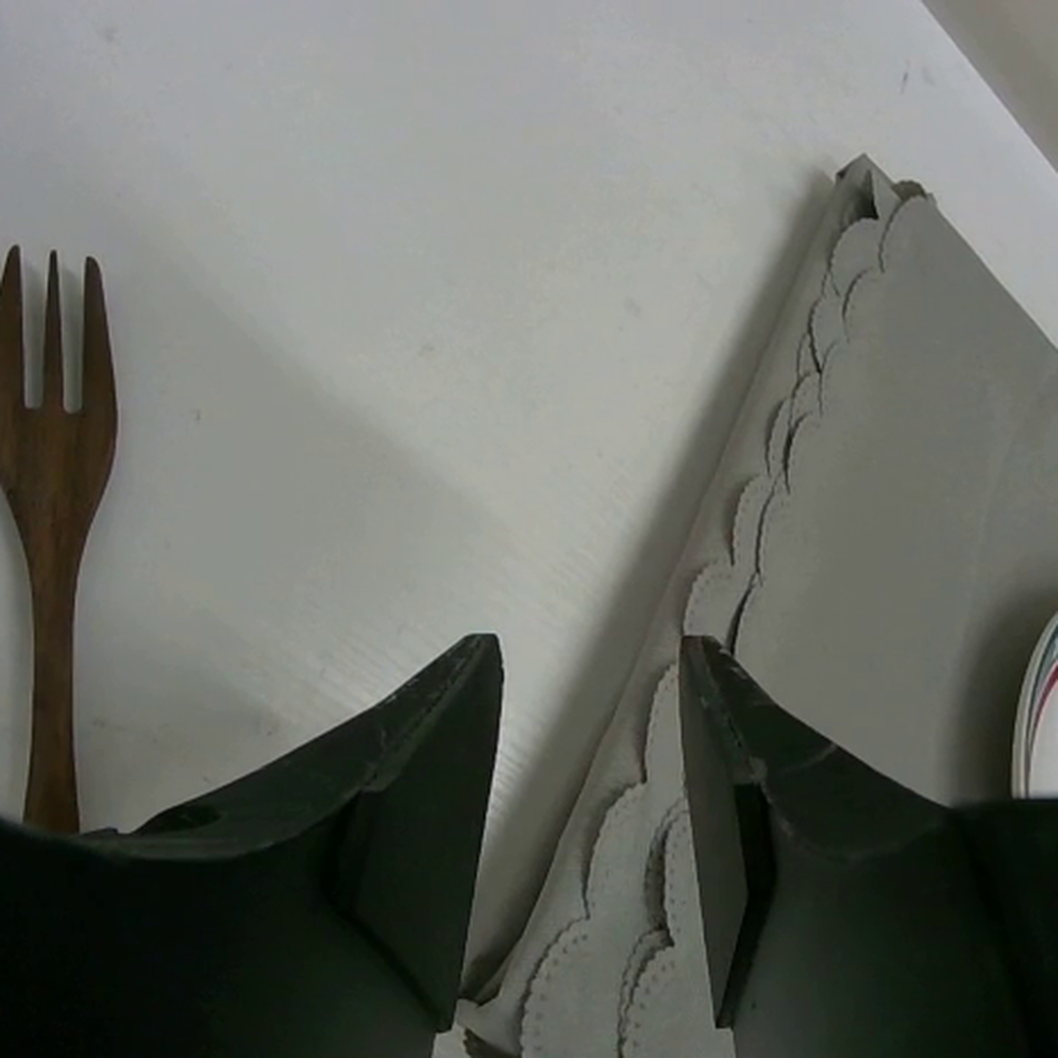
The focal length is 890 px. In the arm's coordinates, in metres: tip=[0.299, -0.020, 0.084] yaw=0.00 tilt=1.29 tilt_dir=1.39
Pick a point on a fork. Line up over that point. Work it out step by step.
Fork: pixel (53, 452)
Where the gripper would land: (433, 722)
Error right in the picture ≈ -0.087 m
Error up in the picture ≈ 0.047 m
Picture right, in the arm's axes = (cos(yaw), sin(yaw)) = (cos(0.00), sin(0.00)) = (1.000, 0.000)
Picture up, in the arm's axes = (-sin(yaw), cos(yaw)) = (0.000, 1.000)
Move = error right × picture right + error up × picture up = -0.087 × (1.000, 0.000) + 0.047 × (0.000, 1.000) = (-0.087, 0.047) m
New position = tip + move = (0.299, -0.020) + (-0.087, 0.047) = (0.212, 0.027) m
Length of the move = √((-0.087)² + 0.047²) = 0.099 m
Lined up before the move (within 0.02 m)? 0.099 ≥ 0.02, so no
